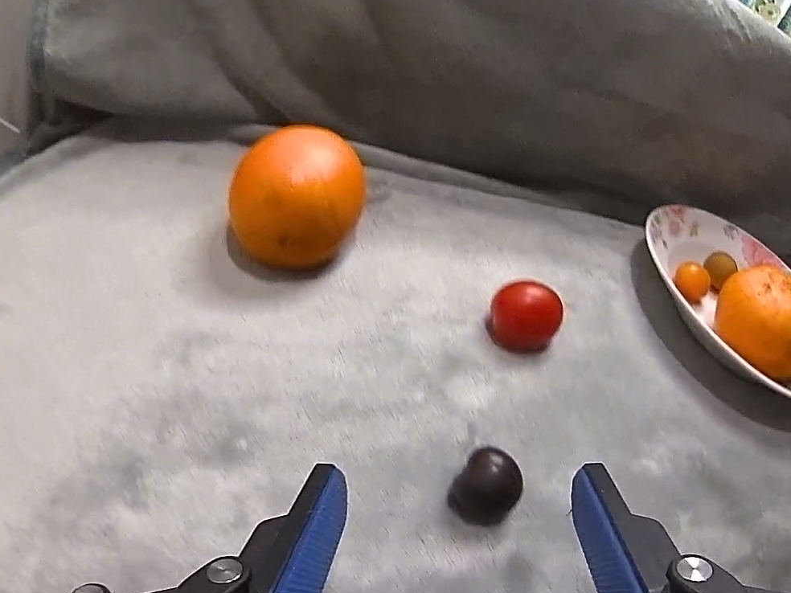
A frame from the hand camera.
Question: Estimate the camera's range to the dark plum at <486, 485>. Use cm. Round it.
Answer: The camera is 16 cm from the dark plum at <486, 485>.

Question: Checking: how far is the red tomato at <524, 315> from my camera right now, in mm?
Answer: Roughly 213 mm.

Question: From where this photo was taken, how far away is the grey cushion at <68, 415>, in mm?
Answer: About 136 mm.

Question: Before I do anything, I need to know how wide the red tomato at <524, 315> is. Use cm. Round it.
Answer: Around 3 cm across.

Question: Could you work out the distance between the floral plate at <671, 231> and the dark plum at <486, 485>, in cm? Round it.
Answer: Just about 25 cm.

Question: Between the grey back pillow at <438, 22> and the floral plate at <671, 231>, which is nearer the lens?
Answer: The grey back pillow is closer.

